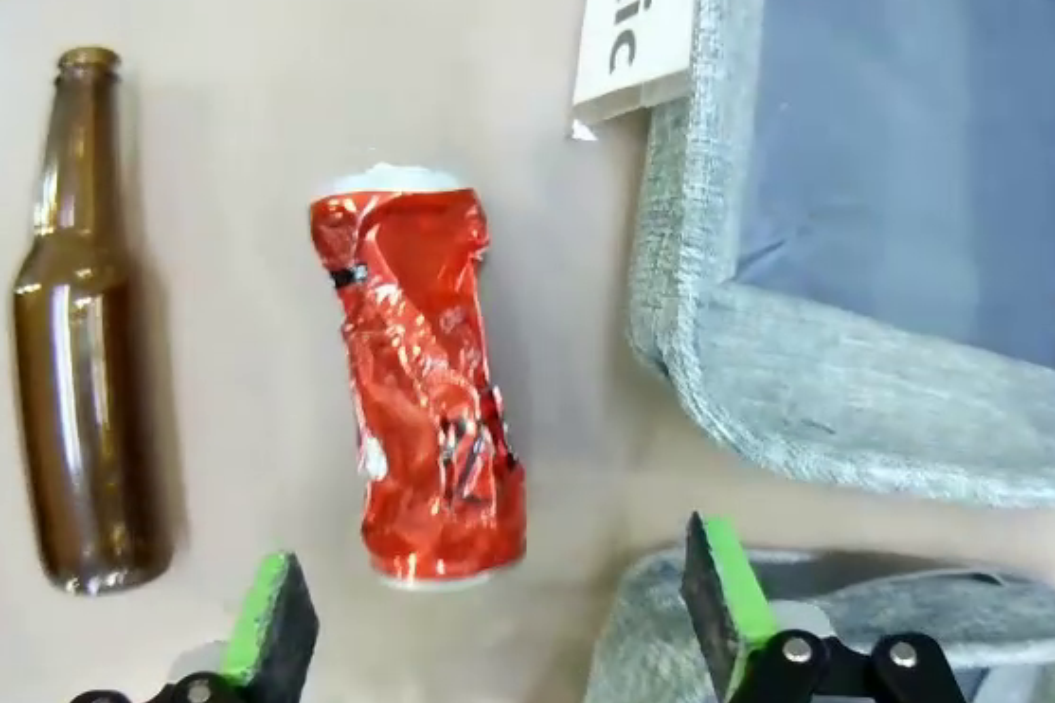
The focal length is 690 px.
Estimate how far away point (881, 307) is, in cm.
21.8
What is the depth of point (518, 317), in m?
0.239
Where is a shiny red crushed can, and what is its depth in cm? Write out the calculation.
Position in the image: (396, 230)
Edges: (388, 168), (459, 585)
Size in the image = sqrt((459 - 388)^2 + (585 - 168)^2) = 423 px
Real size: about 12.4 cm
Distance = focal length * real size / size in the image = 690 * 12.4 / 423 = 20.2 cm
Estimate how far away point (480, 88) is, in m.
0.231
